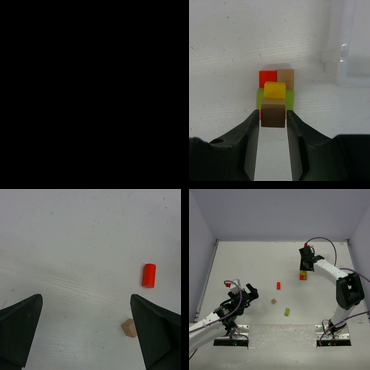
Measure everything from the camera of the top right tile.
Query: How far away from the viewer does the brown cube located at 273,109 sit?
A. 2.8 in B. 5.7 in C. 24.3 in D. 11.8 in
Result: B
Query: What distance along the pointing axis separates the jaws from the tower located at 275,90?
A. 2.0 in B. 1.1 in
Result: B
